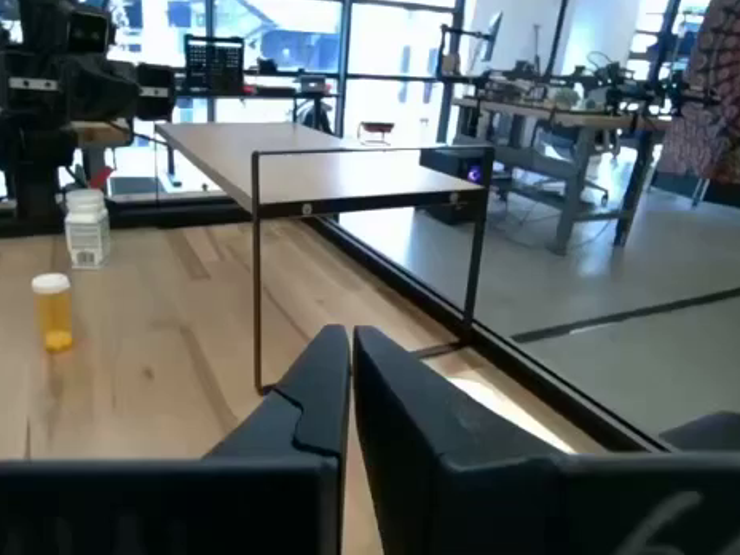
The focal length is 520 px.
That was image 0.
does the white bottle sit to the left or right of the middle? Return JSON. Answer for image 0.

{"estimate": "left"}

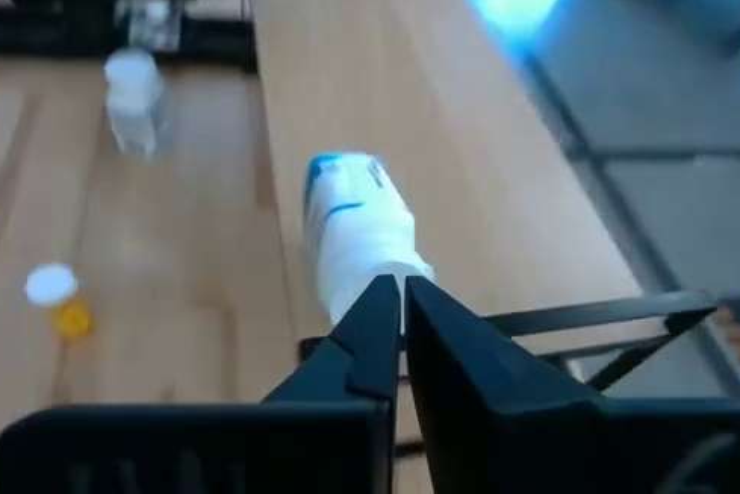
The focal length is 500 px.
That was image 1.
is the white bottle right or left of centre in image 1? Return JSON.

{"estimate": "left"}

